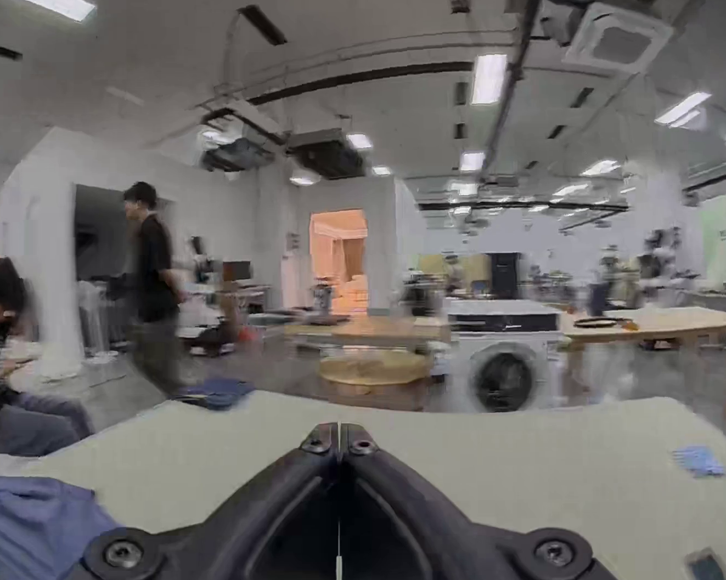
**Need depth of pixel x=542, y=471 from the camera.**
I'd estimate 2.1 ft.

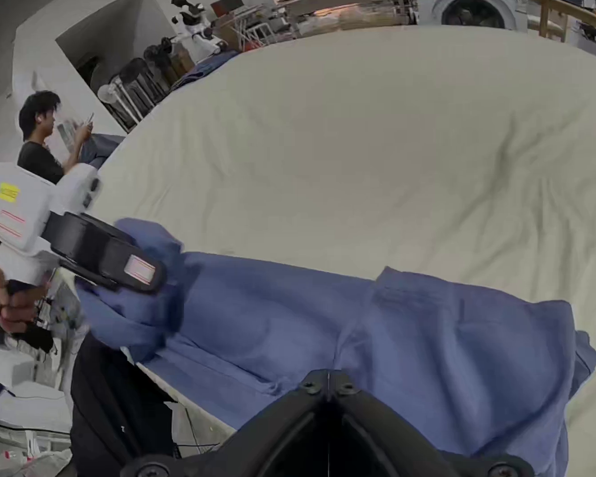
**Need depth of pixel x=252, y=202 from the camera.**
I'd estimate 1.1 ft.

